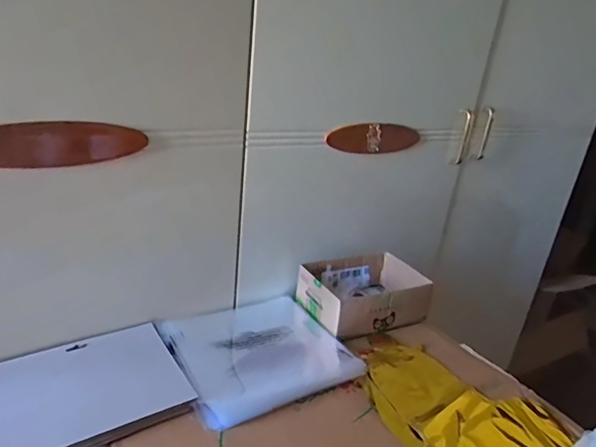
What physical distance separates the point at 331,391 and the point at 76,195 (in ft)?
1.514

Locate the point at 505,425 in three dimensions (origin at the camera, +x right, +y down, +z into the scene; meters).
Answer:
(0.250, 0.243, 0.534)

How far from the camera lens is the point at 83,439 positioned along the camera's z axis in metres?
0.455

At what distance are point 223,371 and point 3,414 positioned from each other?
0.779 feet

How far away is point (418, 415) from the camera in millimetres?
540

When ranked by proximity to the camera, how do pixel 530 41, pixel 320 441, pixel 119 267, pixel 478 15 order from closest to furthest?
pixel 320 441 → pixel 119 267 → pixel 478 15 → pixel 530 41

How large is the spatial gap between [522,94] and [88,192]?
0.967 meters

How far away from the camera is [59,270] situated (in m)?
0.676

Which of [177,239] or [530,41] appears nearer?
[177,239]

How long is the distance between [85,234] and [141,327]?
17.3 centimetres

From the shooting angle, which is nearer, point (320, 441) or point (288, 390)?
point (320, 441)

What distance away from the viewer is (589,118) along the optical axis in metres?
0.960

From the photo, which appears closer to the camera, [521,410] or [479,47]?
[521,410]

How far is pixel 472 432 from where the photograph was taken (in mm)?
519

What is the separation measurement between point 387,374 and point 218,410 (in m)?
0.237

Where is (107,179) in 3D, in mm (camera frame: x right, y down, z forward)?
(-284, -66, 663)

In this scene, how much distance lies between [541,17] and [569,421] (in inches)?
27.91

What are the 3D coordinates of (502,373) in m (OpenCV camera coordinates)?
(0.298, 0.219, 0.644)

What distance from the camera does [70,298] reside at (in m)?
0.685

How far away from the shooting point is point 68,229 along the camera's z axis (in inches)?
26.35

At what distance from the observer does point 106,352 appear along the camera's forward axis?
57.2cm

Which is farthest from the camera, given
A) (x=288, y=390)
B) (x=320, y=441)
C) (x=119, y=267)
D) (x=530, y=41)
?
(x=530, y=41)

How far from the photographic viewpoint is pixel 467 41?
2.743 feet
